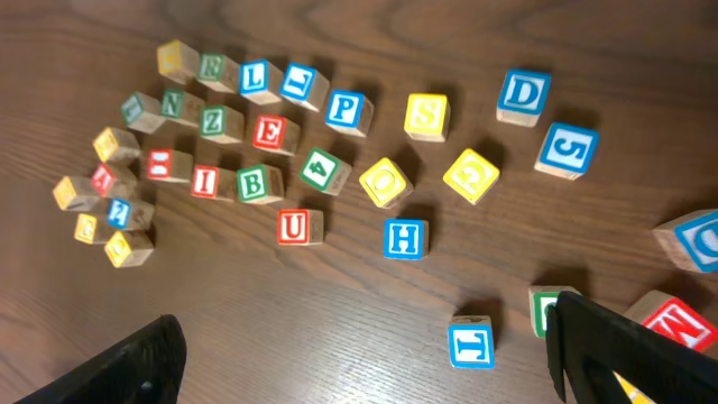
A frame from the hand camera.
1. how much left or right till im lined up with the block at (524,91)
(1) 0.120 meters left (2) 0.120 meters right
(2) 0.120 meters right
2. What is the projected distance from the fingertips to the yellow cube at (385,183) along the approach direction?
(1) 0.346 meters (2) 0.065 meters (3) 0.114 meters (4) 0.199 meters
(4) 0.199 meters
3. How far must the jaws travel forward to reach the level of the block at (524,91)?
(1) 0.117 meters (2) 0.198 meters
(2) 0.198 meters
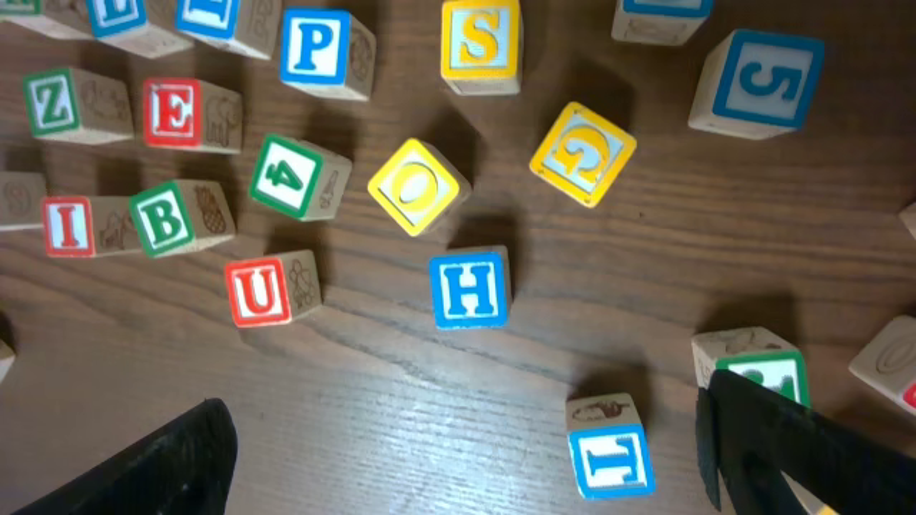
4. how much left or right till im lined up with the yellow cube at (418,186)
0.015 meters left
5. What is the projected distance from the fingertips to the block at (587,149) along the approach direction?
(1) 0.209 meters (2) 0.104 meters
(2) 0.104 meters
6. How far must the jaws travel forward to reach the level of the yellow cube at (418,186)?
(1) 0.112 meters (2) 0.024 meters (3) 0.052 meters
(1) 0.112 meters
